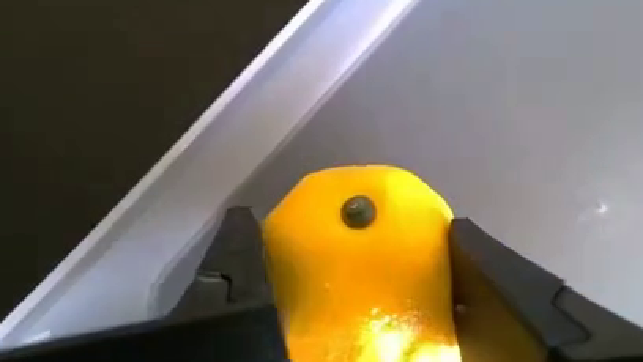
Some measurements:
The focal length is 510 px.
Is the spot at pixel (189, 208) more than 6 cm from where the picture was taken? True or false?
True.

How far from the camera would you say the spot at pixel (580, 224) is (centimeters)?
15.1

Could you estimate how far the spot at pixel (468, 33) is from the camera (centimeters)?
15.0

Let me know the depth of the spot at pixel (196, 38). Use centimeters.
15.1

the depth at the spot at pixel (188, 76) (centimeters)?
15.1

